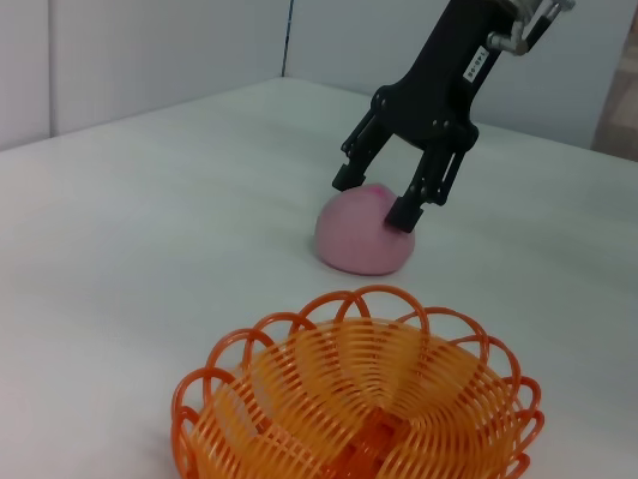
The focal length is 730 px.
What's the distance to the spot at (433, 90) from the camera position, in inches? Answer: 16.4 inches
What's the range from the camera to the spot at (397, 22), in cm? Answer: 79.5 centimeters
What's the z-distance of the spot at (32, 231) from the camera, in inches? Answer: 17.2 inches
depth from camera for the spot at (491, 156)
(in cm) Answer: 70.3 centimeters
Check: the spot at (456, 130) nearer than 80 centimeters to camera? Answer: yes
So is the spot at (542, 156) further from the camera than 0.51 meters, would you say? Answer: yes
